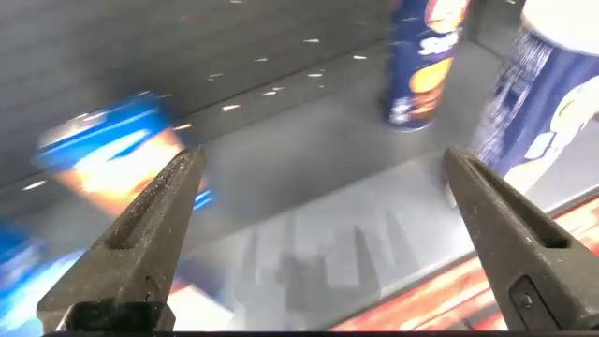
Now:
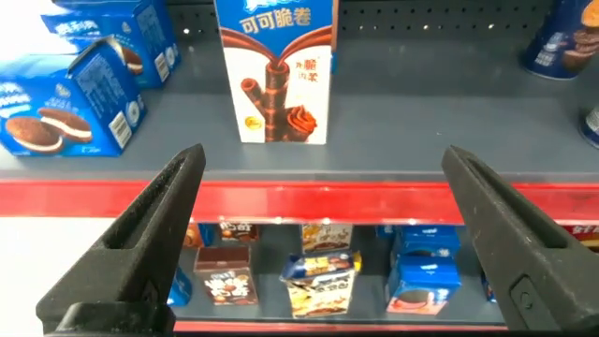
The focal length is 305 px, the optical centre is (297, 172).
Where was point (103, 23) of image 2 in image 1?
out of view
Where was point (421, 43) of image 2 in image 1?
[284, 125]
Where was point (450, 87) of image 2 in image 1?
[323, 185]
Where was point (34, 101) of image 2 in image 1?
out of view
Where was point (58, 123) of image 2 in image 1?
out of view
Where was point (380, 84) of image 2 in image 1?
[257, 208]
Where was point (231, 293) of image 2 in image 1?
out of view
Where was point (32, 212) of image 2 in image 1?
out of view
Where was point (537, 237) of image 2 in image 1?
on the gripper
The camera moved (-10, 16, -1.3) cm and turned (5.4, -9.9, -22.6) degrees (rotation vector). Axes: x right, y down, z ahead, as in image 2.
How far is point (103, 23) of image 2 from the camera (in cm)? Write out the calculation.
Match in image 1: out of view, so can't triangulate
Depth ≈ 30.8 cm
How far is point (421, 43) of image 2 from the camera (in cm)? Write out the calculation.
Match in image 1: (284, 125)
Lens distortion: small
Without the rotation = (284, 125) rotated by (-5.4, 9.9, 22.6) degrees = (349, 162)
Shift in y = 162 − 43 = 119 px
Pixels from centre = 162 − 172 = -10 px
Depth = (focal length × move down − pixels from centre × move ahead) ÷ shift = (305 × 16 − (-10) × (-1.3)) ÷ 119 = (4880 − 13) ÷ 119 = 4867 ÷ 119 = 40.9 cm
